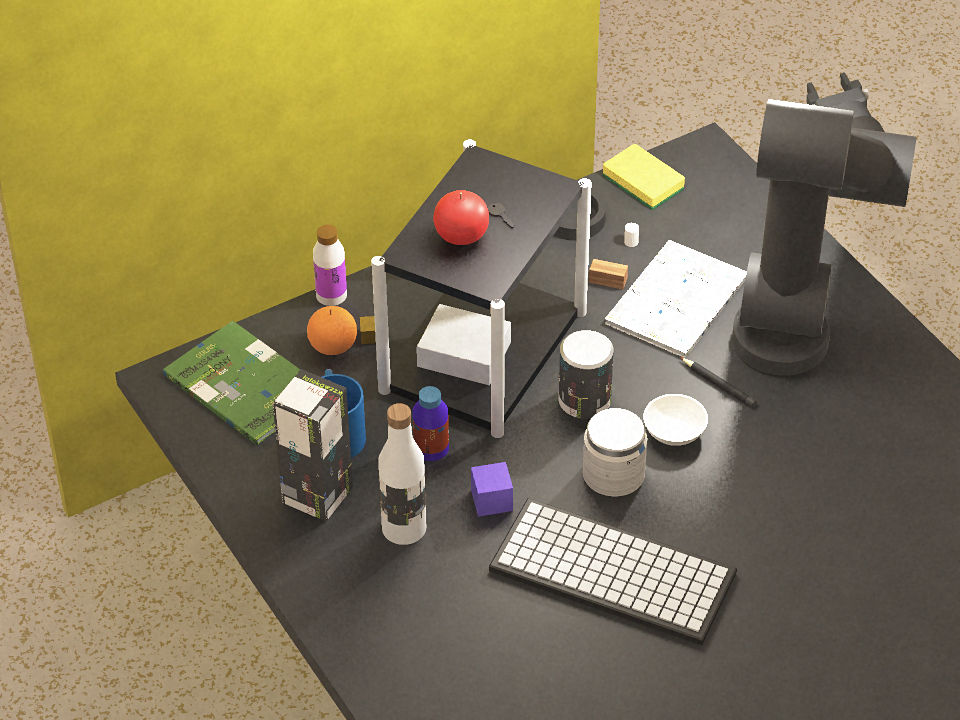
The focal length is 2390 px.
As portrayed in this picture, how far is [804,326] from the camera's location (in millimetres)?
3352

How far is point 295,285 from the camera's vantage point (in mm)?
4050

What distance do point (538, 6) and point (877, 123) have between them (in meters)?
0.645

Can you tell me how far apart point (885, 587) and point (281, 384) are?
0.891 m

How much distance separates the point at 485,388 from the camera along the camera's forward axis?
11.078 feet

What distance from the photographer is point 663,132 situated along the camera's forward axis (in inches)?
189.15

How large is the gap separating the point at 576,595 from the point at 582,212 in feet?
1.835

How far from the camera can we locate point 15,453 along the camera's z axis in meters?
4.221

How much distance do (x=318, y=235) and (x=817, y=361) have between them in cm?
73.7

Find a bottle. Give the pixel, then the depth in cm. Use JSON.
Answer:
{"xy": [431, 424], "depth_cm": 325.1}

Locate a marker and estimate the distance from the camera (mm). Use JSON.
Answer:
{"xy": [721, 383], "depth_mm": 3390}

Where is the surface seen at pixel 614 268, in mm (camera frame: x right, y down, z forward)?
(198, -135, 3527)

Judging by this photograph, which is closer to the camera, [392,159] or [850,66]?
[392,159]

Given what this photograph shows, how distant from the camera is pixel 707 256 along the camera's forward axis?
3.567m

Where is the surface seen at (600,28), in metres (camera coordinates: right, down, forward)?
(0.254, -0.698, 5.034)

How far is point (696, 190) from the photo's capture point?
3.684 m

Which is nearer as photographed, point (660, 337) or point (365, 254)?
point (660, 337)

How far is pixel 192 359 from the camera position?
342.7cm

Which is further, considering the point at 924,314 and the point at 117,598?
the point at 924,314
